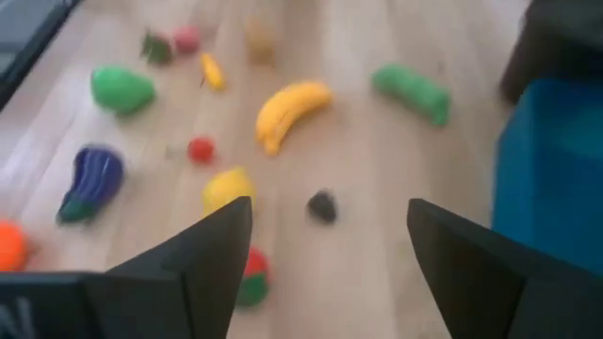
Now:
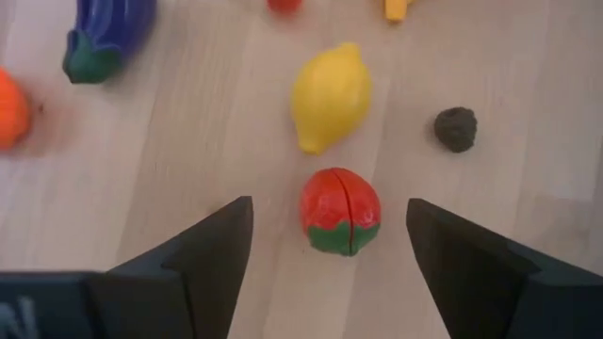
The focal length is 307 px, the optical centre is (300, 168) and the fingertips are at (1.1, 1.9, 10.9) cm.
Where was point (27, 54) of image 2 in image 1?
[35, 215]
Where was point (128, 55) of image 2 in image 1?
[101, 203]
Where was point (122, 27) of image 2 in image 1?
[99, 185]
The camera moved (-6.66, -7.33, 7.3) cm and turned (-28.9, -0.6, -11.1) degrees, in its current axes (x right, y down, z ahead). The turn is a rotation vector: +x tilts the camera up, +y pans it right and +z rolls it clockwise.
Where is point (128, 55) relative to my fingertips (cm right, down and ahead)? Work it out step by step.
Same point in image 1: (101, 203)
Lens distortion: small
Corrected for the turn = (101, 203) rotated by (28.9, 0.6, 11.1) degrees = (97, -2)
Shift in y = -2 - 55 = -57 px
Pixels from centre = -2 - 168 = -170 px
Depth = (focal length × move down - pixels from centre × move ahead) / shift = (307 × (-7.33) - (-170) × 7.3) / (-57) = (-2250.31 - (-1241)) / (-57) = -1009.31 / (-57) = 17.7 cm
Right of the camera = (x - centre x) × depth / focal length = (128 - 300) × 17.7 / 307 = -9.9 cm
Down from the camera = (y - centre y) × depth / focal length = (55 - 168) × 17.7 / 307 = -6.5 cm
Offset = (right, down, depth) - fingertips = (-9.9, -6.5, 17.7) - (1.1, 1.9, 10.9) = (-11.0, -8.4, 6.8) cm
Would the fingertips close on that exact spot? no
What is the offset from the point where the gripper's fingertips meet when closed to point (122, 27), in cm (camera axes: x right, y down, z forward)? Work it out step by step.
Same point in image 1: (99, 185)
Lens distortion: small
Corrected for the turn = (99, 185) rotated by (28.9, 0.6, 11.1) degrees = (92, -26)
Shift in y = -26 - 27 = -53 px
Pixels from centre = -26 - 168 = -194 px
Depth = (focal length × move down - pixels from centre × move ahead) / shift = (307 × (-7.33) - (-194) × 7.3) / (-53) = (-2250.31 - (-1416.2)) / (-53) = -834.11 / (-53) = 15.7 cm
Right of the camera = (x - centre x) × depth / focal length = (122 - 300) × 15.7 / 307 = -9.1 cm
Down from the camera = (y - centre y) × depth / focal length = (27 - 168) × 15.7 / 307 = -7.2 cm
Offset = (right, down, depth) - fingertips = (-9.1, -7.2, 15.7) - (1.1, 1.9, 10.9) = (-10.2, -9.1, 4.8) cm
Would the fingertips close on that exact spot? no
